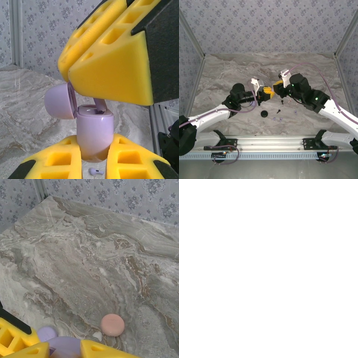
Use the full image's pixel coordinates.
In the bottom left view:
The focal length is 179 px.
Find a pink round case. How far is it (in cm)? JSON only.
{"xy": [112, 324], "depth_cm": 37.3}
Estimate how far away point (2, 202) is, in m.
0.701
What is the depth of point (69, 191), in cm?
72.4
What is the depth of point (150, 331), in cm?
36.9
